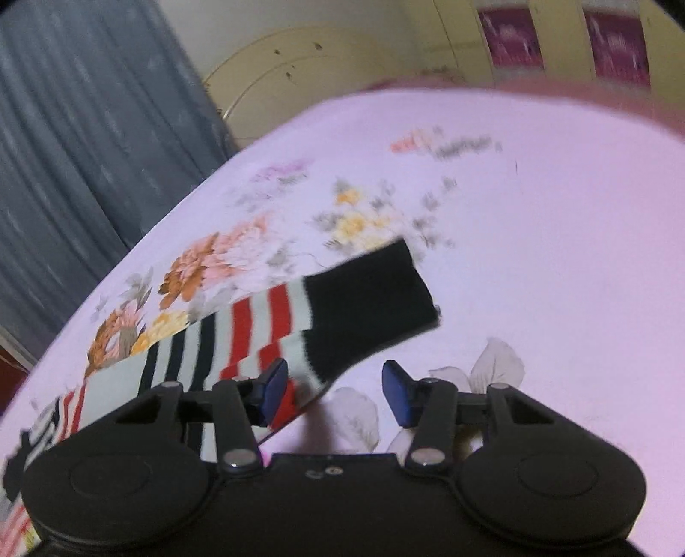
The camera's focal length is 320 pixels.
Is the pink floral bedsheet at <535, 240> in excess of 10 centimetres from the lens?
Yes

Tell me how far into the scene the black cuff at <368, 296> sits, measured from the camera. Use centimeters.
About 19.5 centimetres.

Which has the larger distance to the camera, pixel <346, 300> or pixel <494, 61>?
Pixel <494, 61> sits farther back.

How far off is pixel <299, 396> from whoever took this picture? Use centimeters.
Maybe 17.4 centimetres.

